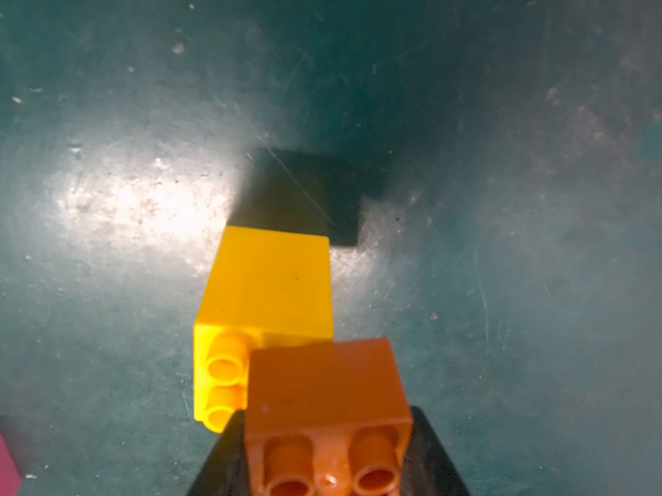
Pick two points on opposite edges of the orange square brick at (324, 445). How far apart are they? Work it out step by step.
Actual span ≈ 2.8 cm
Opposite edges: (246, 453), (409, 437)
Span in the image = sqrt((409 - 246)^2 + (453 - 437)^2) = 164 px
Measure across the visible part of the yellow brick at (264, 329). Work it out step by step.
Actual span ≈ 3.1 cm
Opposite edges: (194, 329), (333, 329)
Span in the image = 333 - 194 = 139 px
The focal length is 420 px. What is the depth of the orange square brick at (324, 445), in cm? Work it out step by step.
Distance from the camera = focal length * actual span / span in the image = 420 * 2.8 / 164 = 7.2 cm
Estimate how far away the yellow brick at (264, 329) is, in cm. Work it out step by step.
Distance from the camera = focal length * actual span / span in the image = 420 * 3.1 / 139 = 9.4 cm
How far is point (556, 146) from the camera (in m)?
0.117
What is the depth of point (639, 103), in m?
0.112
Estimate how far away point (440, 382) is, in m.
0.158
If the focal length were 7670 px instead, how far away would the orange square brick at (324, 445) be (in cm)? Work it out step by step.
Distance from the camera = focal length * actual span / span in the image = 7670 * 2.8 / 164 = 131.0 cm
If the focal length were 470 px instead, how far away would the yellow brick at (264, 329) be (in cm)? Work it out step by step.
Distance from the camera = focal length * actual span / span in the image = 470 * 3.1 / 139 = 10.5 cm
